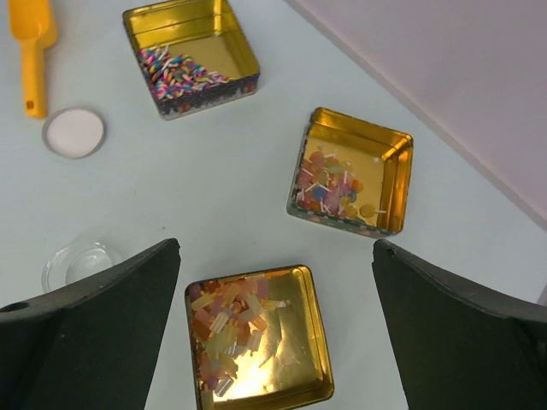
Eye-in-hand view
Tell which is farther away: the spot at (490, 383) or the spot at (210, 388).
The spot at (210, 388).

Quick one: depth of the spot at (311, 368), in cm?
47 centimeters.

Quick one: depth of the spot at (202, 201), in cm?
51 centimeters.

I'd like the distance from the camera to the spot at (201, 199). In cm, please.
51 centimeters.

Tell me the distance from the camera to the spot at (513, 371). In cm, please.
6 centimeters.

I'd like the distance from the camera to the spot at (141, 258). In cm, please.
12 centimeters.

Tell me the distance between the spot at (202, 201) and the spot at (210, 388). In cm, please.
26 centimeters.

